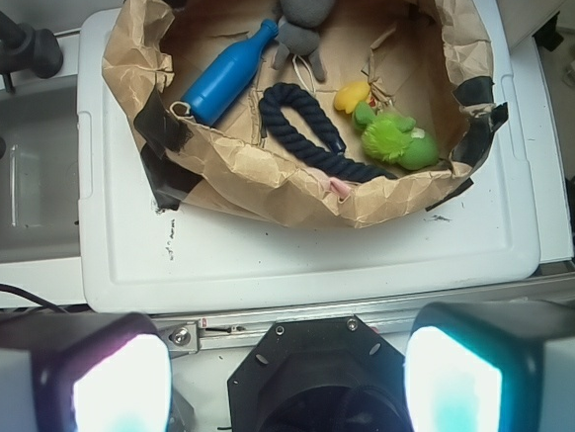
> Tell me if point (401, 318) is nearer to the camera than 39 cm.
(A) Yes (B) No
A
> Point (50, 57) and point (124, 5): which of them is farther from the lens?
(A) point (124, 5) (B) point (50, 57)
B
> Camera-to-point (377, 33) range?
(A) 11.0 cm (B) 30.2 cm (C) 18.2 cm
B
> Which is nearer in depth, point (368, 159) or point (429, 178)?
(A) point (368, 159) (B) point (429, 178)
B
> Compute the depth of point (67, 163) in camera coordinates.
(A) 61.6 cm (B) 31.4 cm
B
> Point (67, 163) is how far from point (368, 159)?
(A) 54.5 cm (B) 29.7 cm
B
